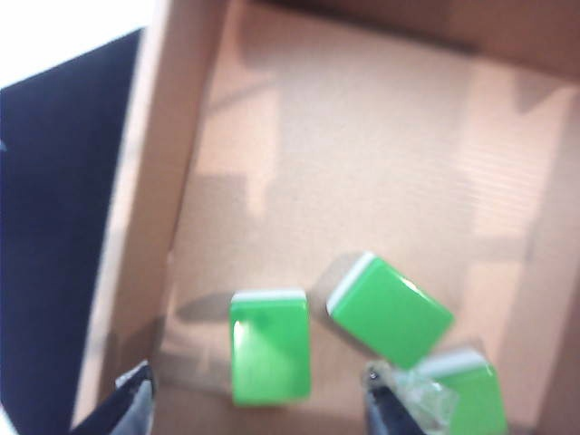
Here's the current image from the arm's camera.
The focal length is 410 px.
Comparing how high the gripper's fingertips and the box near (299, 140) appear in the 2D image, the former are lower.
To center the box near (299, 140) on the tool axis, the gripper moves 9 millimeters right and 22 millimeters up.
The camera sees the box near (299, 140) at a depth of 182 millimeters.
